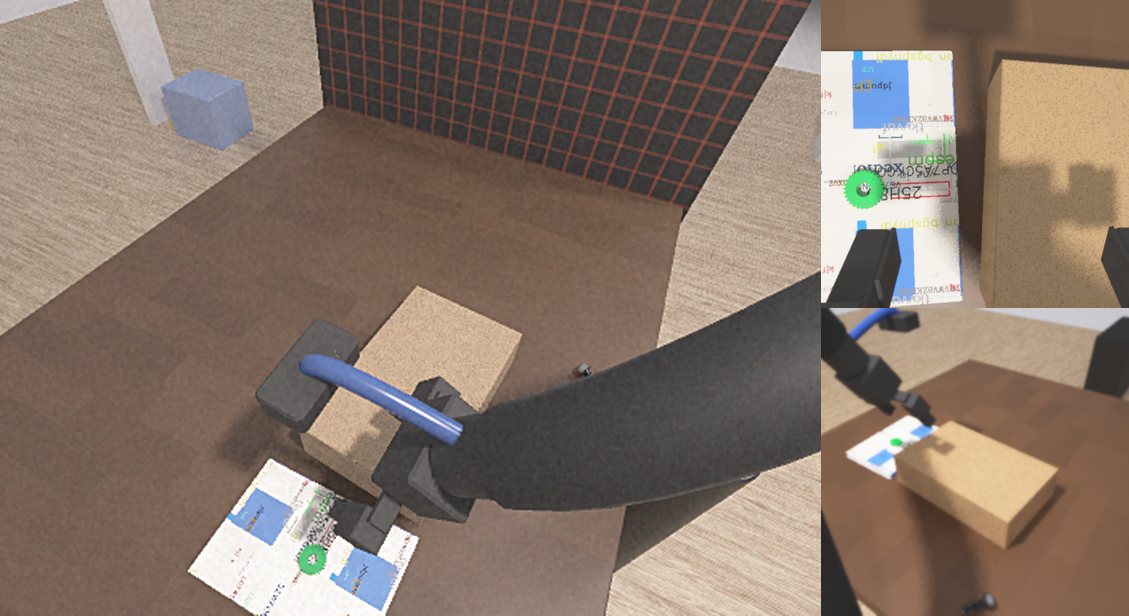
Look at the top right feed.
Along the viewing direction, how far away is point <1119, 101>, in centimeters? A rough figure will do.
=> Approximately 20 cm.
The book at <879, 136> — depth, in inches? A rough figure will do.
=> The book at <879, 136> sits about 9 in away.
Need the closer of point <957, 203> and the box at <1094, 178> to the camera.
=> The box at <1094, 178> is the nearer one.
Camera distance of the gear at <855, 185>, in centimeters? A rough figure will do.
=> Maybe 22 cm.
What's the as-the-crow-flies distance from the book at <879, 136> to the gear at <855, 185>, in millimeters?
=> ~38 mm
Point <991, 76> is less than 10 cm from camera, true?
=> no
